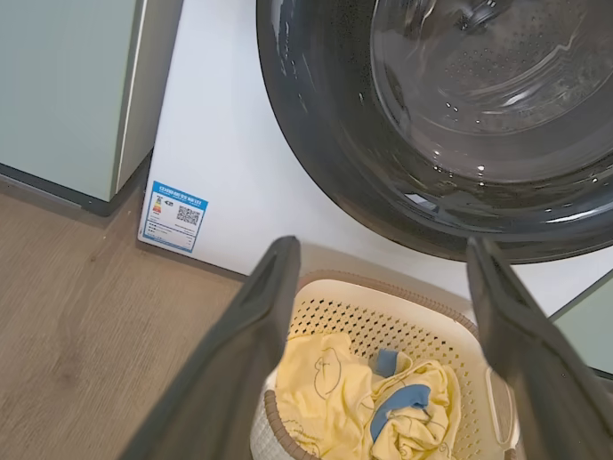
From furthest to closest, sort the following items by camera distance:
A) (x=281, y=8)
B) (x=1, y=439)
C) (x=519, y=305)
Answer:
(x=1, y=439) > (x=281, y=8) > (x=519, y=305)

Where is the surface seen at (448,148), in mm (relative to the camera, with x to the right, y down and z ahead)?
(162, -92, 478)

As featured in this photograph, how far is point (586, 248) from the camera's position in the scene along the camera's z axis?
0.46 meters

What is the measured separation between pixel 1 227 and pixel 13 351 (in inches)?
7.28

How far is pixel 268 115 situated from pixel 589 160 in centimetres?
35.4

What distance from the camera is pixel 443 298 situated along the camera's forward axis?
2.118 ft

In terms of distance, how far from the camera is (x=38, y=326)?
58.8 centimetres

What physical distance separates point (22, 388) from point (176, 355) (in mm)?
160

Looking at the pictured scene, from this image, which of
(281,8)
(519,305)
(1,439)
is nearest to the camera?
(519,305)

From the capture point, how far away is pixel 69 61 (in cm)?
46.8

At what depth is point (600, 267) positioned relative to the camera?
1.775 ft

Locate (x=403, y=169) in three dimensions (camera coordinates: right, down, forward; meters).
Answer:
(0.105, -0.065, 0.465)

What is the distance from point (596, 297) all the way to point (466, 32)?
1.465 feet

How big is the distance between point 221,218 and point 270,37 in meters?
0.28

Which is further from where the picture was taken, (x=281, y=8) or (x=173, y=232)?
(x=173, y=232)

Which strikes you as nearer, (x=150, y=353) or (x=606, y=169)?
(x=606, y=169)

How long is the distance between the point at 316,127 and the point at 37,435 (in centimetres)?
43.1

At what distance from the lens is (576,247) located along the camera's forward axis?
1.520 feet

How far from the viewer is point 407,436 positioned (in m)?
0.55

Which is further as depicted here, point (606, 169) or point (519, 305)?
point (606, 169)

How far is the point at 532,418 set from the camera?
0.219ft

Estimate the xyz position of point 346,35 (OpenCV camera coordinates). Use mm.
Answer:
(35, -176, 384)

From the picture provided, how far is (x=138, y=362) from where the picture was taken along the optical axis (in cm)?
59.1
